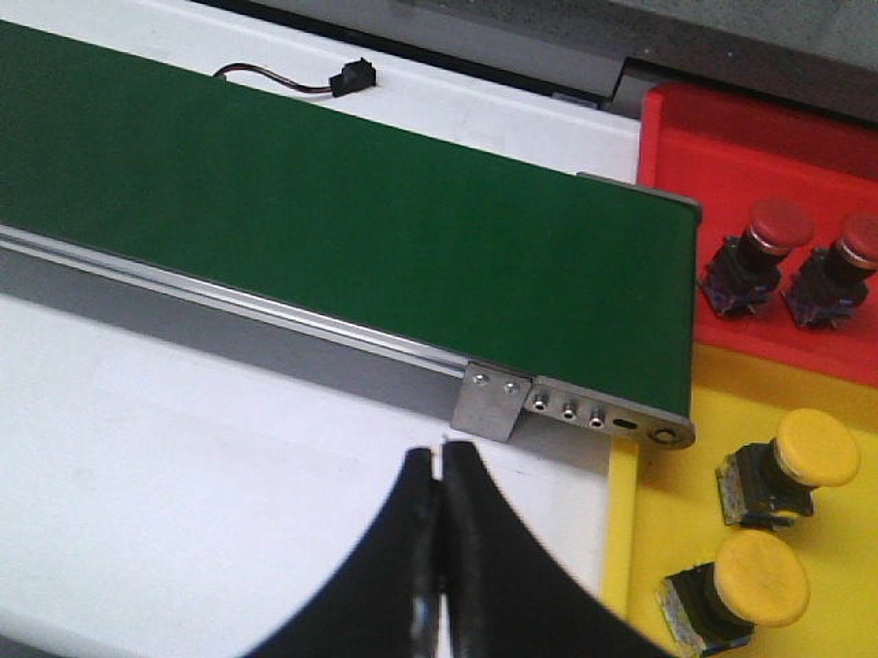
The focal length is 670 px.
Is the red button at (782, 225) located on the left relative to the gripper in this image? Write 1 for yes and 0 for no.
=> 0
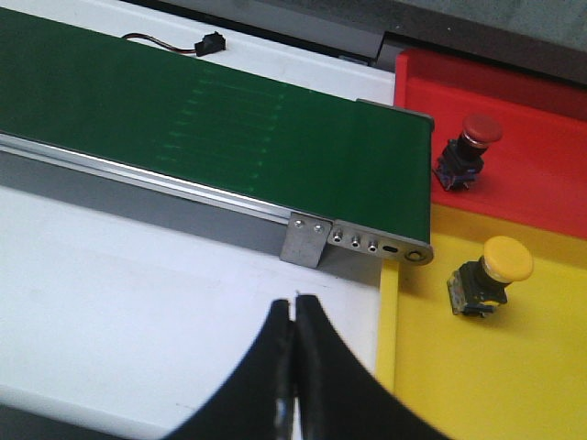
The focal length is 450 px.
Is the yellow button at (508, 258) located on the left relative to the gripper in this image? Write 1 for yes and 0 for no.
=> 0
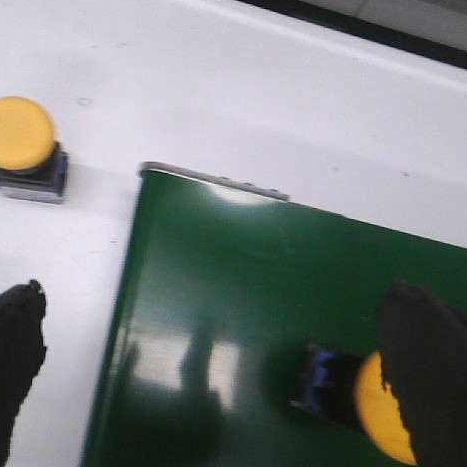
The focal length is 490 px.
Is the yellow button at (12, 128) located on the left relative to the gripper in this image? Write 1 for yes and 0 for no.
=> 1
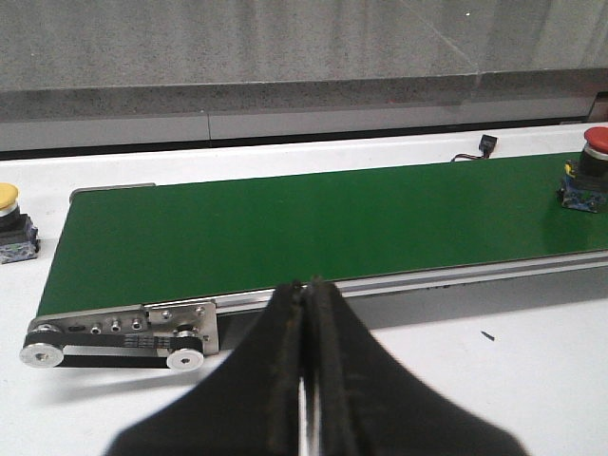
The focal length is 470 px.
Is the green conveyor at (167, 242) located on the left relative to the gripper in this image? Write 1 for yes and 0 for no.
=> 1
